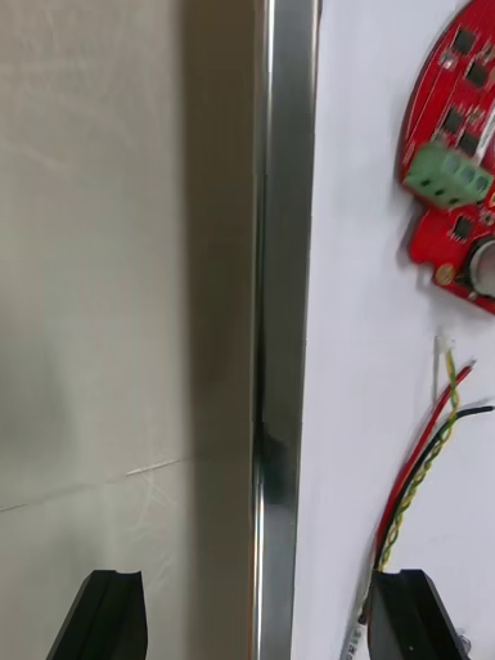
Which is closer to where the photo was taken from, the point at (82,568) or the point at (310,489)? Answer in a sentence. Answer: Of the point at (310,489) and the point at (82,568), the one nearer the lens is the point at (82,568).
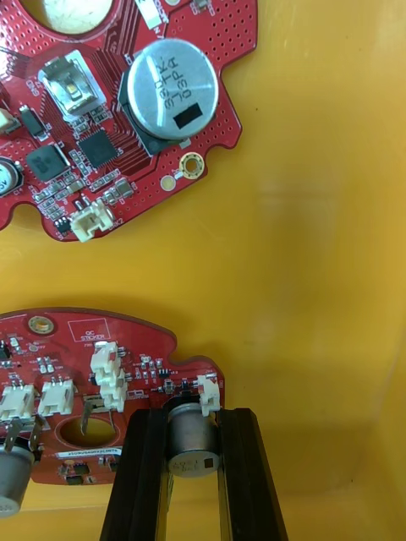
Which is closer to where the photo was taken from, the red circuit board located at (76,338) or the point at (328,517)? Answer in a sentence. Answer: Of the point at (328,517) and the red circuit board located at (76,338), the one nearer the lens is the red circuit board located at (76,338).
